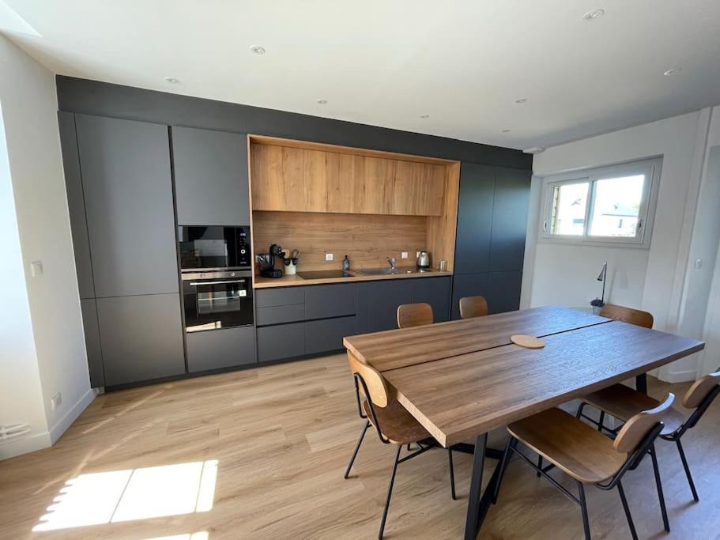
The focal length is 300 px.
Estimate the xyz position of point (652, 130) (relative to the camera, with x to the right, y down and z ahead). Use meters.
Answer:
(2.90, -1.38, 2.95)

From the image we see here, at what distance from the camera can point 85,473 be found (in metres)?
1.77

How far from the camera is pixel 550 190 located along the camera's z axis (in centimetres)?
432

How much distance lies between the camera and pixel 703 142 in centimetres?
263

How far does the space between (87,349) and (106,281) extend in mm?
591

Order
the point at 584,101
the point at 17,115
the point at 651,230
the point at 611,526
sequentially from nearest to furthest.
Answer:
the point at 611,526 → the point at 17,115 → the point at 584,101 → the point at 651,230

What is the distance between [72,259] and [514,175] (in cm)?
488

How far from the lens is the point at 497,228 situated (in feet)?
13.4

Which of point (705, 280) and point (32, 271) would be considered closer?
point (32, 271)

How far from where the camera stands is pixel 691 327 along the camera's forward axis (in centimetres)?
290

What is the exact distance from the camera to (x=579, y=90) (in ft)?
7.46

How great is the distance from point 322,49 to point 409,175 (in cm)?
206

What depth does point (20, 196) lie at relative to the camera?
179 cm

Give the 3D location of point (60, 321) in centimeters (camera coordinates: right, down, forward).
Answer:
(-214, 37, 212)

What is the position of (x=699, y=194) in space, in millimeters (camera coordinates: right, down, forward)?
(3039, -679, 2658)

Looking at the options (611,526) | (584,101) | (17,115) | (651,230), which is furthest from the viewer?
(651,230)

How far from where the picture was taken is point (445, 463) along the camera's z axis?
1895 mm

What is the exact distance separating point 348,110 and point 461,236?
2076 millimetres

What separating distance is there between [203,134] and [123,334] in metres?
1.83

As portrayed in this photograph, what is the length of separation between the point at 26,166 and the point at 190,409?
1.98 m

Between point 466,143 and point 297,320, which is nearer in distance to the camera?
point 297,320

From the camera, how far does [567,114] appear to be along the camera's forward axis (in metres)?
2.77

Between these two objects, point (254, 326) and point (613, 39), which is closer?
point (613, 39)
